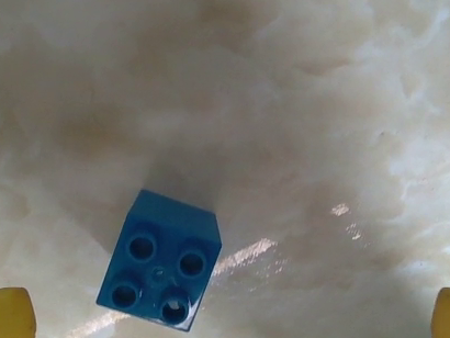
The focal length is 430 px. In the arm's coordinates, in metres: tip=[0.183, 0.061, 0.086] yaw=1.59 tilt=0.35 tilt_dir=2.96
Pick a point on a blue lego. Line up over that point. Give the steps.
Blue lego: pixel (169, 244)
Going straight down, the gripper lands at: (222, 240)
Gap right in the picture ≈ -0.017 m
Gap up in the picture ≈ 0.001 m
Picture right, in the arm's axes = (cos(yaw), sin(yaw)) = (cos(1.59), sin(1.59)) = (-0.019, 1.000)
Picture up, in the arm's axes = (-sin(yaw), cos(yaw)) = (-1.000, -0.019)
Move = gap right × picture right + gap up × picture up = -0.017 × (-0.019, 1.000) + 0.001 × (-1.000, -0.019) = (-0.001, -0.017) m
New position = tip + move = (0.183, 0.061) + (-0.001, -0.017) = (0.182, 0.044) m
Distance to move = √((-0.001)² + (-0.017)²) = 0.017 m
Lined up to begin with (within 0.02 m)? 0.017 < 0.02, so yes
